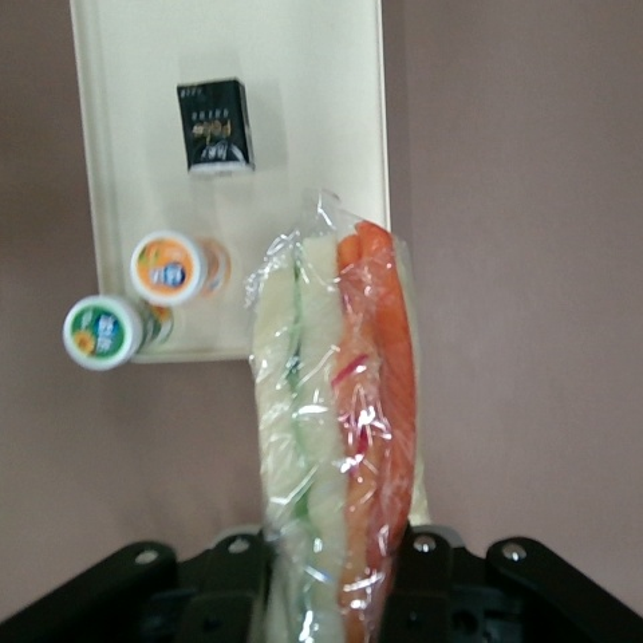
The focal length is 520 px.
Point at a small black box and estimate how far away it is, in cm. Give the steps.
Location: (216, 123)
Edge pixels: (210, 83), (220, 172)
Size in pixels = sqrt((220 - 210)^2 + (172 - 83)^2) = 90 px
Real size: about 7.4 cm
Distance = focal length * real size / size in pixels = 520 * 7.4 / 90 = 42.8 cm
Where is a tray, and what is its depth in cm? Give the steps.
Location: (308, 60)
Edge pixels: (89, 182), (386, 170)
Size in pixels = sqrt((386 - 89)^2 + (182 - 170)^2) = 297 px
Real size: about 26.9 cm
Distance = focal length * real size / size in pixels = 520 * 26.9 / 297 = 47.1 cm
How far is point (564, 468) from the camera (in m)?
0.487
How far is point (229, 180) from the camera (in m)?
0.461
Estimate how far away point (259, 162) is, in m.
0.459
